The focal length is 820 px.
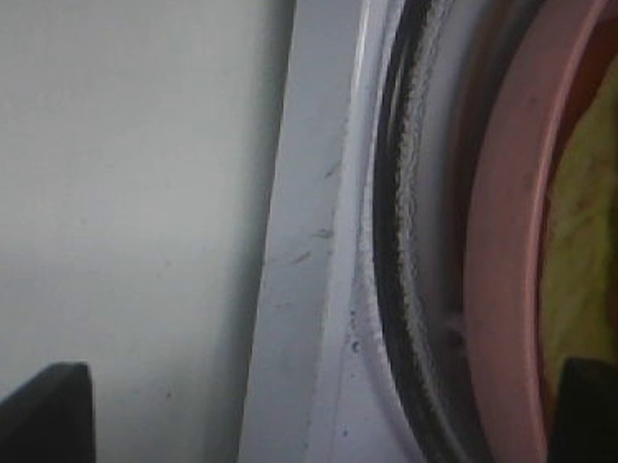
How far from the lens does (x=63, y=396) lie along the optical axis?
0.106m

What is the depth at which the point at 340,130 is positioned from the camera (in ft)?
0.647

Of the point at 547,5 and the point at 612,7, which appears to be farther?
the point at 612,7

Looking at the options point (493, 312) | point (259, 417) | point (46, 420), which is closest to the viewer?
point (46, 420)

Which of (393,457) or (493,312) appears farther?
(393,457)

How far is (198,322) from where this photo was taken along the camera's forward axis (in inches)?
9.11

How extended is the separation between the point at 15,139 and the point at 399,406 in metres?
0.117

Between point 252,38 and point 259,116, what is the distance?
2.2 cm

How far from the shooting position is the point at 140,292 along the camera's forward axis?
0.719 ft

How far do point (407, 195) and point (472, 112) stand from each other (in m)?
0.036

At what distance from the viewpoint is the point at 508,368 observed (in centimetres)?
18.9

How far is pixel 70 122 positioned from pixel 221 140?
4.3 centimetres

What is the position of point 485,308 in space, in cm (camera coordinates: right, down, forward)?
(4.2, 1.8, 19.4)

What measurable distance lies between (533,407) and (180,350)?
0.096 m

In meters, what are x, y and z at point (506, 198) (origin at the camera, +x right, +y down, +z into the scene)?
(0.045, -0.008, 0.186)

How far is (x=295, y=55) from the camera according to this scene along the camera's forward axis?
0.213m

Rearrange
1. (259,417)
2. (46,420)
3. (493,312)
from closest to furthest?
(46,420) < (493,312) < (259,417)

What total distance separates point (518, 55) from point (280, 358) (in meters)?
0.096

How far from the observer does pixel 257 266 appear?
0.240 m

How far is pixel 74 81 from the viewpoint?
20.1 cm

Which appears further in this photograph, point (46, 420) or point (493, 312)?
point (493, 312)

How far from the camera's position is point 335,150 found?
0.651ft

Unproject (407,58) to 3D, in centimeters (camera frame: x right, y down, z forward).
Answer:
(2.4, -4.2, 19.7)
